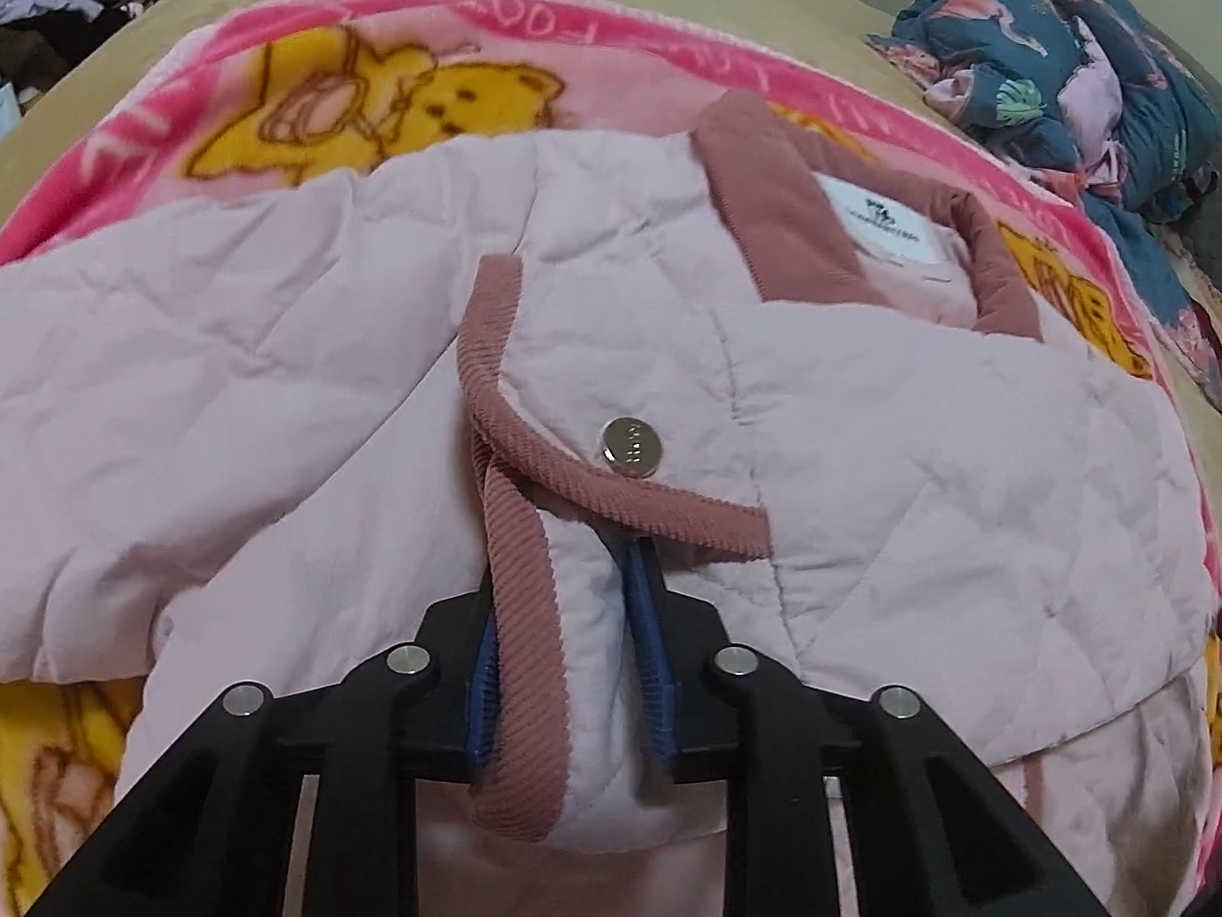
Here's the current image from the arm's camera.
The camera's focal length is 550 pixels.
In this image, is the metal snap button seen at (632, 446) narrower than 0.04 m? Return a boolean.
true

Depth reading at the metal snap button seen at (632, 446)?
That's 0.122 m.

